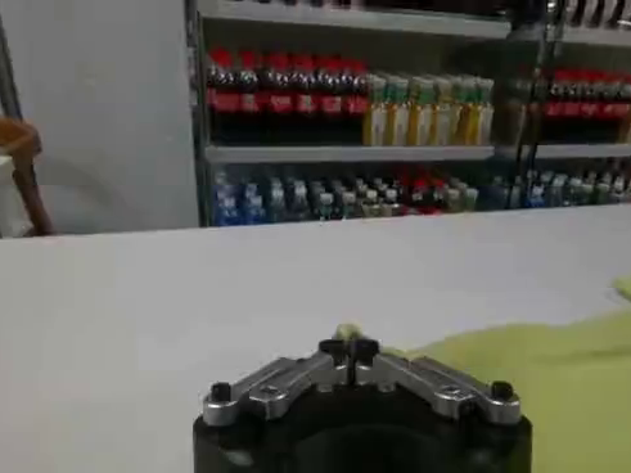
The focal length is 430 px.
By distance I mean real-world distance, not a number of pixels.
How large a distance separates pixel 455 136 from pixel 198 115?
2.613ft

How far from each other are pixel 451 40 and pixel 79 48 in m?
1.33

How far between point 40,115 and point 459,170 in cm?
154.2

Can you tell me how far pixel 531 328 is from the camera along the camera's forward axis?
322mm

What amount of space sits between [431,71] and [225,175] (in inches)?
34.08

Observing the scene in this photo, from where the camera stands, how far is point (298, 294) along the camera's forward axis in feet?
1.17

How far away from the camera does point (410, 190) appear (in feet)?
4.52

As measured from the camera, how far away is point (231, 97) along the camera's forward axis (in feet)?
3.71

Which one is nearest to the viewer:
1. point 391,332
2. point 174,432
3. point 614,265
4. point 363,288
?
point 174,432

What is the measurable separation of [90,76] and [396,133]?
111.6 cm

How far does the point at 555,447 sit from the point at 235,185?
122.7cm

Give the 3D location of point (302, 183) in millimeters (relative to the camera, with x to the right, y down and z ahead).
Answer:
(-40, -167, 1335)

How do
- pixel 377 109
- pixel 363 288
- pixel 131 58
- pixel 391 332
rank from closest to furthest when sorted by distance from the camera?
1. pixel 391 332
2. pixel 363 288
3. pixel 377 109
4. pixel 131 58

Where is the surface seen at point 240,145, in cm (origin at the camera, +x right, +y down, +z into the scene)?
(-20.4, -24.8, 116.8)

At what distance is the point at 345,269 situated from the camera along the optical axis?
0.40 meters

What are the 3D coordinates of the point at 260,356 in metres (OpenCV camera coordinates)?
(-0.037, 0.080, 0.284)

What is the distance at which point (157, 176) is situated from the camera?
1.71 m

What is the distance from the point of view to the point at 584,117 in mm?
1436

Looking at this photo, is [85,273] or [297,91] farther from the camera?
[297,91]

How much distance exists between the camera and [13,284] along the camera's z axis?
35.6 centimetres

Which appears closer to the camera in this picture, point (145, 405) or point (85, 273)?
point (145, 405)

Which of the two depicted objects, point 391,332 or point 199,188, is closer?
point 391,332

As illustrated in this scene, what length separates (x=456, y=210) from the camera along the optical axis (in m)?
1.40
